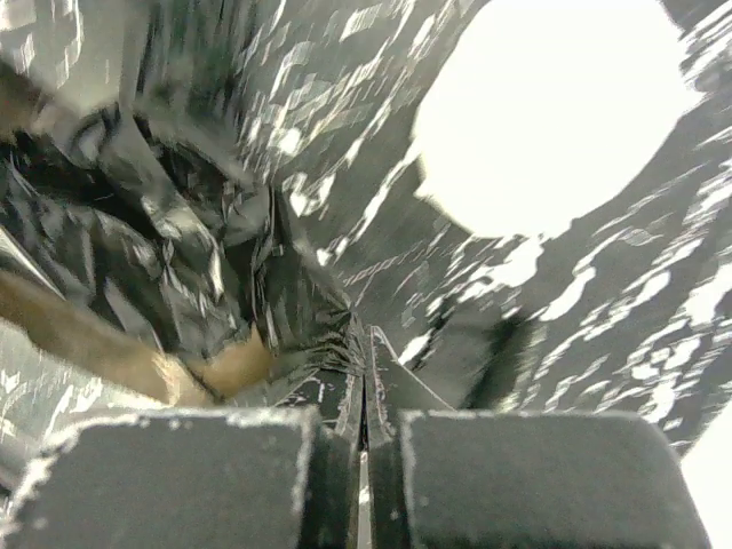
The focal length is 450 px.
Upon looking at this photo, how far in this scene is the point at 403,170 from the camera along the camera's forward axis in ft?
1.12

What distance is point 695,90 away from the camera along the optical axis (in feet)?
1.23

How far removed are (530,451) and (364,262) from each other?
0.31 meters

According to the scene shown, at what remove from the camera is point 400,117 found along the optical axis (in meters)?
0.34

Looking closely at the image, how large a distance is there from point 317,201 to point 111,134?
5.70 inches

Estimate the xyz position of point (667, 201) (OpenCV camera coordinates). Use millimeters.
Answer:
(256, -67, 382)

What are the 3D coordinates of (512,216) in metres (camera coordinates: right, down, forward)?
(0.097, -0.043, 0.305)

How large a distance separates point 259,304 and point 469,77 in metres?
0.20

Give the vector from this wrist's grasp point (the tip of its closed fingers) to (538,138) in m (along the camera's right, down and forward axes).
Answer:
(0.102, -0.103, 0.116)

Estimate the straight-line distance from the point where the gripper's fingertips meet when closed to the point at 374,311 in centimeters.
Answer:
20.2

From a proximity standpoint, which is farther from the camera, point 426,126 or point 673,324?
point 673,324

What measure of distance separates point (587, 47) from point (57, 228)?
13.67 inches

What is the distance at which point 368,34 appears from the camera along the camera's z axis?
12.78 inches

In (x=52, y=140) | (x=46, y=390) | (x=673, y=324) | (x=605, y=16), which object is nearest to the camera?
(x=605, y=16)

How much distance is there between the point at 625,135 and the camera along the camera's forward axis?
0.27m

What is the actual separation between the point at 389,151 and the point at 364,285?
10.3 centimetres

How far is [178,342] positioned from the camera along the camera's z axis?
29.8cm

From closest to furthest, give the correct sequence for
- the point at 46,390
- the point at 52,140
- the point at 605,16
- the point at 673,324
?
1. the point at 605,16
2. the point at 52,140
3. the point at 46,390
4. the point at 673,324

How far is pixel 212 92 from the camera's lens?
1.022ft

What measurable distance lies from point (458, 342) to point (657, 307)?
187 millimetres

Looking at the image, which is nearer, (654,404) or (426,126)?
(426,126)

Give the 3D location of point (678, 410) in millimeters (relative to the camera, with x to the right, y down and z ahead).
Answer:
(286, 121, 411)

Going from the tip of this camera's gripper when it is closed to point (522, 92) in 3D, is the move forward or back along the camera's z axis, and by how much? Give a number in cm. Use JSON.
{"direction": "forward", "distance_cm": 10.9}

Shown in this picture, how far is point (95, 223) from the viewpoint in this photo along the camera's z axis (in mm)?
296

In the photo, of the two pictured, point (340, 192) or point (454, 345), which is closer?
point (340, 192)

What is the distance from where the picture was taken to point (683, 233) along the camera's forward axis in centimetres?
38.9

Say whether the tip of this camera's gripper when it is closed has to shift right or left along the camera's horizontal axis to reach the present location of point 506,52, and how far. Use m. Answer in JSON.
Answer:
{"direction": "right", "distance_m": 0.078}
